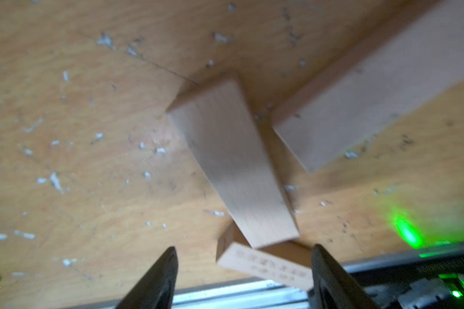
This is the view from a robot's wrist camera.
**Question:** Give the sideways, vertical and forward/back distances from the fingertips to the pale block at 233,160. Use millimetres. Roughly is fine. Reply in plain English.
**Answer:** It's 3 millimetres left, 45 millimetres up and 10 millimetres forward.

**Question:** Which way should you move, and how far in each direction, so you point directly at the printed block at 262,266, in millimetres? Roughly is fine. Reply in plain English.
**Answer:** 15 millimetres right and 35 millimetres down, roughly.

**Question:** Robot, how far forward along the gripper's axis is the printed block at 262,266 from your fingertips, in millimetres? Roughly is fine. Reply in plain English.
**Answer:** That'd be 19 millimetres.

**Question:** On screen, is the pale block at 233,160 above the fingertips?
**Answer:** Yes.

